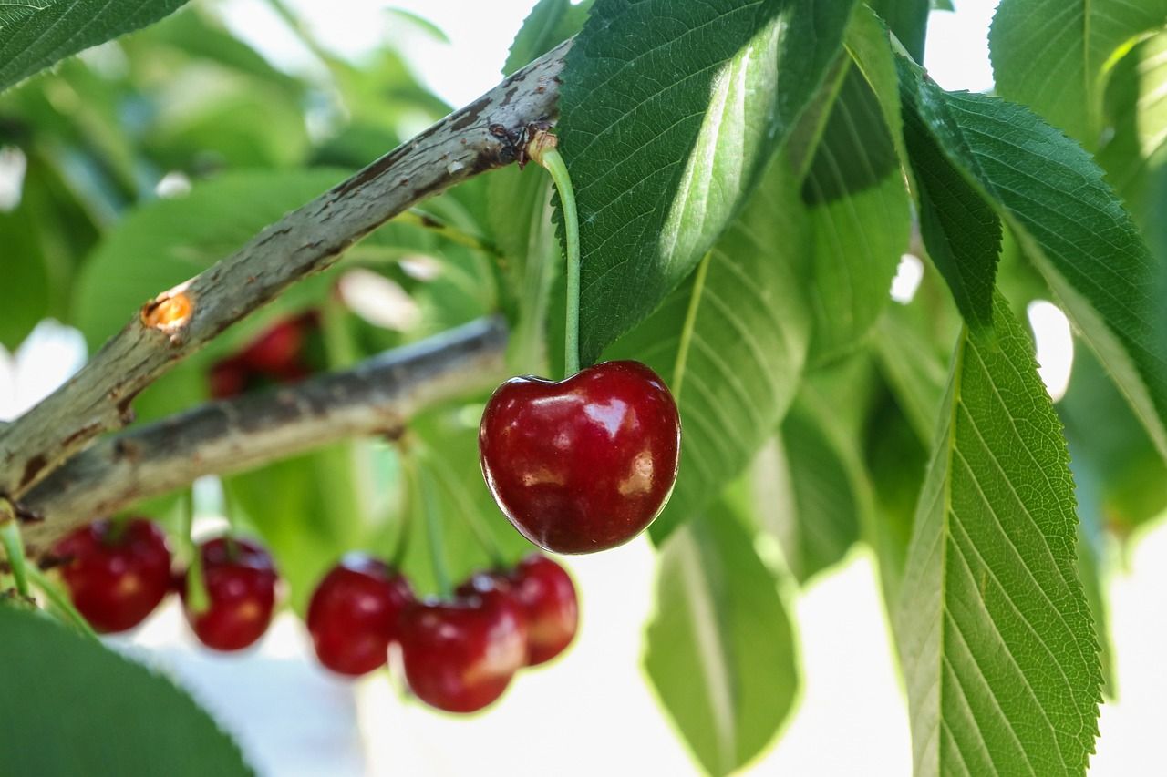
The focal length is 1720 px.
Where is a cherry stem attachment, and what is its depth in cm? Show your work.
Location: (571, 235)
Endpoints: (545, 129), (578, 370)
Span in the image = sqrt((578 - 545)^2 + (370 - 129)^2) = 243 px
Actual span: about 2.7 cm
Distance from the camera = focal length * actual span / span in the image = 1720 * 2.7 / 243 = 19.1 cm
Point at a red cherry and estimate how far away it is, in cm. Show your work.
Location: (582, 455)
Endpoints: (488, 483), (679, 423)
Span in the image = sqrt((679 - 488)^2 + (483 - 423)^2) = 200 px
Actual span: about 2.3 cm
Distance from the camera = focal length * actual span / span in the image = 1720 * 2.3 / 200 = 19.8 cm
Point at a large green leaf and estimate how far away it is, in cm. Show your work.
Location: (996, 581)
Endpoints: (1000, 298), (1000, 770)
Span in the image = 770 - 298 = 472 px
Actual span: about 6.0 cm
Distance from the camera = focal length * actual span / span in the image = 1720 * 6.0 / 472 = 21.9 cm
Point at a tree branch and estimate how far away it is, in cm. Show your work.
Location: (263, 427)
Endpoints: (25, 507), (504, 347)
Span in the image = sqrt((504 - 25)^2 + (507 - 347)^2) = 505 px
Actual span: about 8.4 cm
Distance from the camera = focal length * actual span / span in the image = 1720 * 8.4 / 505 = 28.6 cm
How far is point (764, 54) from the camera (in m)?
0.19
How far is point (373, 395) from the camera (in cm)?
30.9
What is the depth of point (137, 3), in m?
0.20
